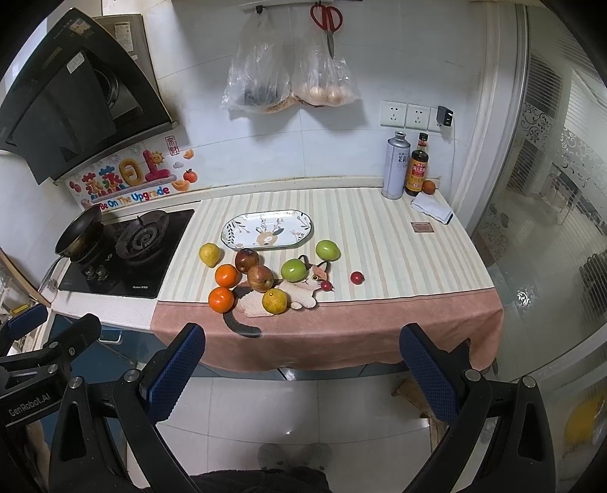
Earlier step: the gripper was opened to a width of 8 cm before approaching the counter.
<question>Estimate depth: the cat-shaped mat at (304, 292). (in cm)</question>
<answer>58.3</answer>
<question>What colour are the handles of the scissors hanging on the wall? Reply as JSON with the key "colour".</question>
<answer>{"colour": "red"}</answer>
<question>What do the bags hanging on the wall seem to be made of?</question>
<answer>Thin clear plastic</answer>
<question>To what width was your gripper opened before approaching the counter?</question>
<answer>8 cm</answer>
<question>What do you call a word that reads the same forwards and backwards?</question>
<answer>A word that reads the same in both directions is called a palindrome.</answer>
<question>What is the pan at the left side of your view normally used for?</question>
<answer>It is normally used for cooking food, such as by frying.</answer>
